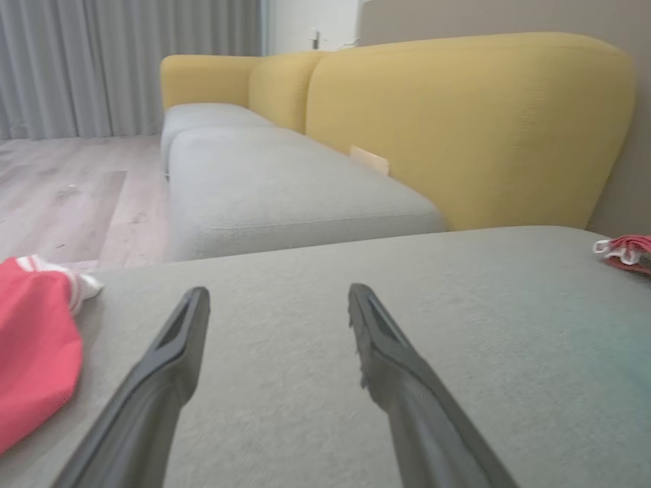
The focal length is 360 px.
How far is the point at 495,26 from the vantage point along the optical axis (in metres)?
1.101

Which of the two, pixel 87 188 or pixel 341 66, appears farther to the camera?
pixel 87 188

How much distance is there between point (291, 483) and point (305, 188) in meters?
0.622

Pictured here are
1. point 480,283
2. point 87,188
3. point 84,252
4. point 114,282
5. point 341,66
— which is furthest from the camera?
point 87,188

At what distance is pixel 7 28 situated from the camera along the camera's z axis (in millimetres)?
2612

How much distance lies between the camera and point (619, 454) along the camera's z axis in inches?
9.29

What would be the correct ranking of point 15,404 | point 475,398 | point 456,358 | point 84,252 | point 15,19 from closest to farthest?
point 15,404 < point 475,398 < point 456,358 < point 84,252 < point 15,19

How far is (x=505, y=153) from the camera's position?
2.410 ft

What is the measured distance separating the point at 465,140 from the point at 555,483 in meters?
0.708

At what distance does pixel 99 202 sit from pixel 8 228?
411mm

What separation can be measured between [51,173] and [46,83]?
1.493m

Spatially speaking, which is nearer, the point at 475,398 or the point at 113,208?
the point at 475,398

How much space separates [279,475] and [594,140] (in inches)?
33.34

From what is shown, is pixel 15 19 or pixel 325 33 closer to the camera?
pixel 325 33

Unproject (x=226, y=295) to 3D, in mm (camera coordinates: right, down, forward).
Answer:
(-99, 51, 347)

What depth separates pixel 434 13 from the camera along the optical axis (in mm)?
1332

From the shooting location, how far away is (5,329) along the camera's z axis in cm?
20.2

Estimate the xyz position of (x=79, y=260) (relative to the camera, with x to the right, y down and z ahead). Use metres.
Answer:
(-0.838, 0.052, 1.121)

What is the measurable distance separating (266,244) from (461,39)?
2.274ft

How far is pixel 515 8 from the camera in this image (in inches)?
41.06

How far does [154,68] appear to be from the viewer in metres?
3.195

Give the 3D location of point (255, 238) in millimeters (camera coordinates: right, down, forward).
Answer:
(-125, -11, 634)

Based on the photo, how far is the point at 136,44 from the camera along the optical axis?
306.1cm
